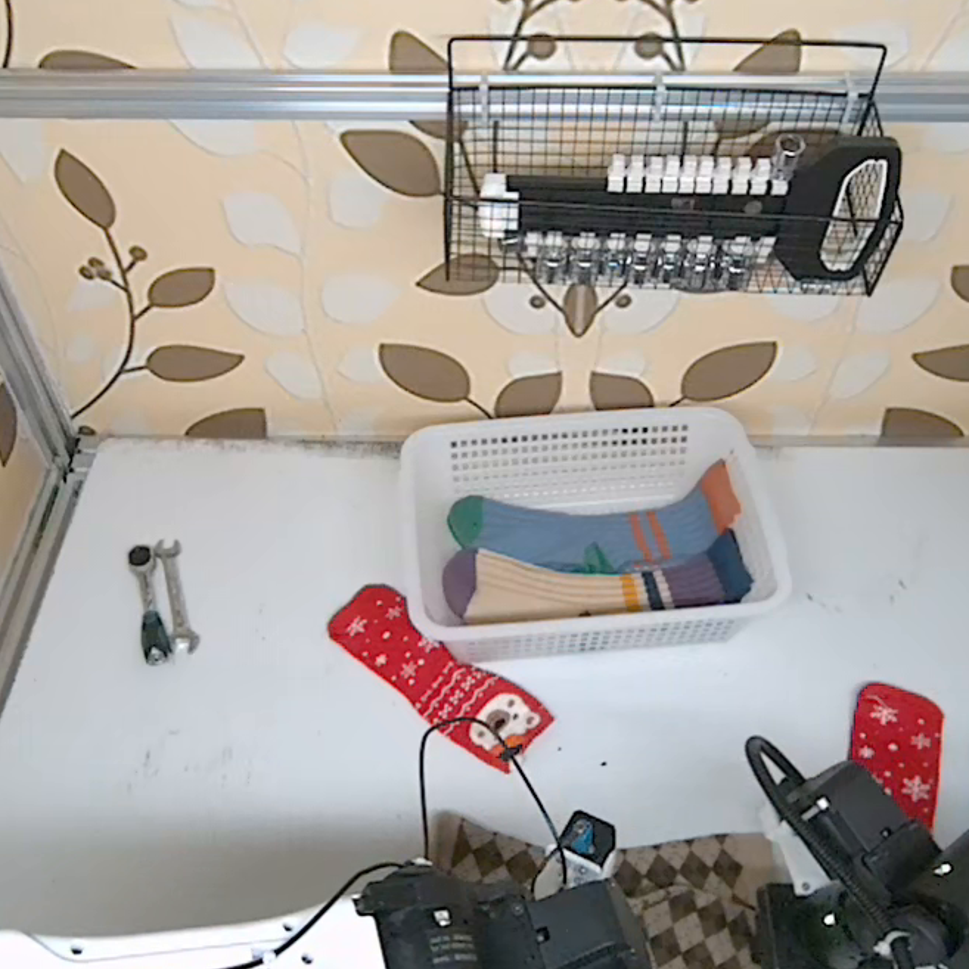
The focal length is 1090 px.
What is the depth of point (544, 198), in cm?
85.2
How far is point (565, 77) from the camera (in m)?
0.932
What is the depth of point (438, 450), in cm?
111.4
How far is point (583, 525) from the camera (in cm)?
113.7
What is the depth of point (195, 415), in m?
1.241
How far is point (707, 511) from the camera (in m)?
1.104
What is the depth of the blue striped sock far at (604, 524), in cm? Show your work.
Physical size ≈ 28.2 cm
Endpoints: (467, 543), (742, 504)
Size in the image = √((742 − 467)² + (543 − 504)²) = 278 px
Depth = focal length × physical size / size in the image = 1090 × 28.2 / 278 = 110.6 cm
